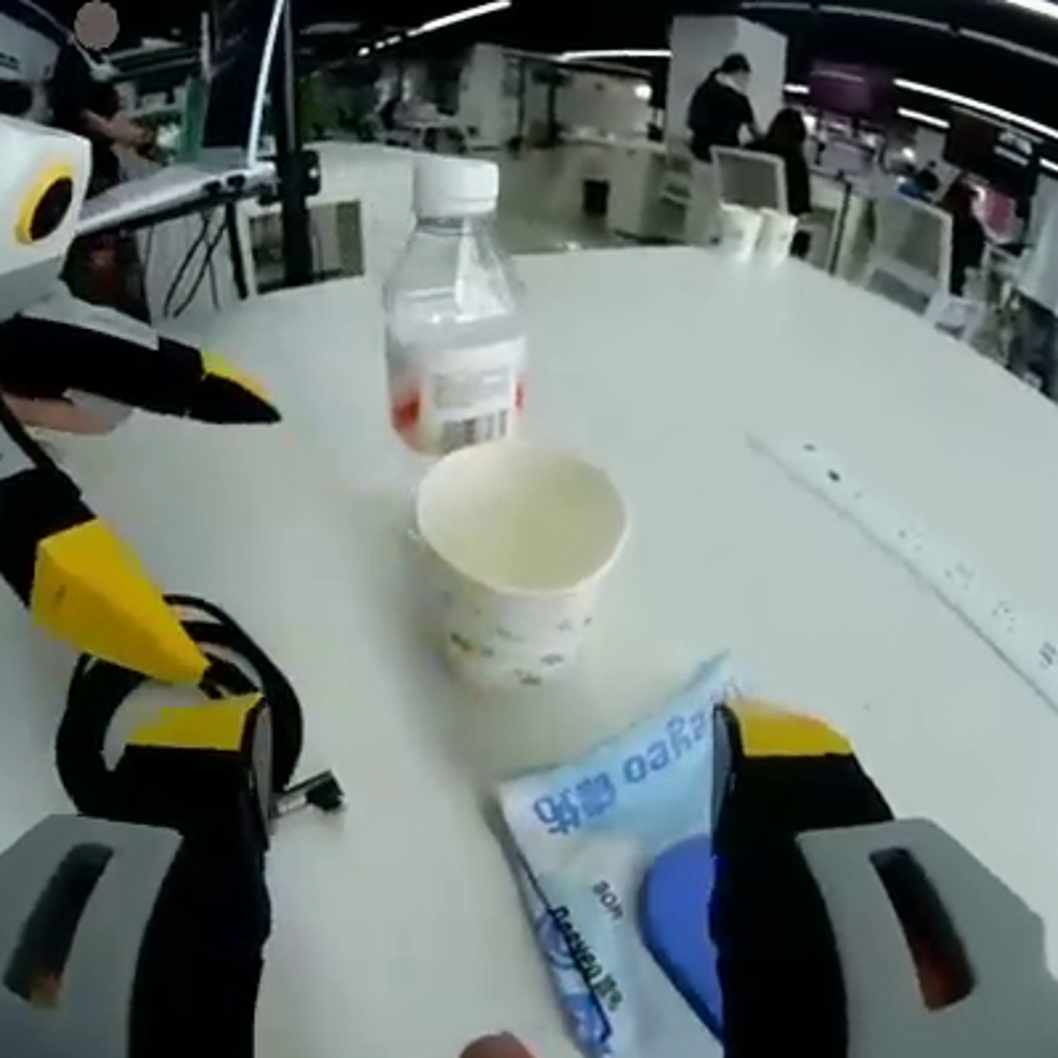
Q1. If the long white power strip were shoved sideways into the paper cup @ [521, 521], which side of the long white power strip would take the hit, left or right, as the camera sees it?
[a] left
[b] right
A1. [a]

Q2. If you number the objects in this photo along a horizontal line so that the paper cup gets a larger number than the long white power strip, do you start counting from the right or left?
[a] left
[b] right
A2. [b]

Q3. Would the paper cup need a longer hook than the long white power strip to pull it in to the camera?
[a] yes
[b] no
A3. [b]

